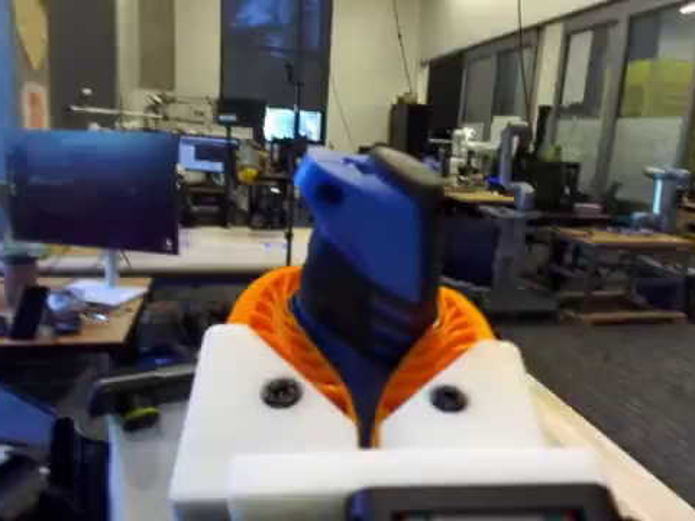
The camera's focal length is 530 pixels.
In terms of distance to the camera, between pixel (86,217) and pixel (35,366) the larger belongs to pixel (86,217).
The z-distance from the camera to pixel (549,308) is 4.26 m.
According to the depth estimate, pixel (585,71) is 6.10 m from the camera.
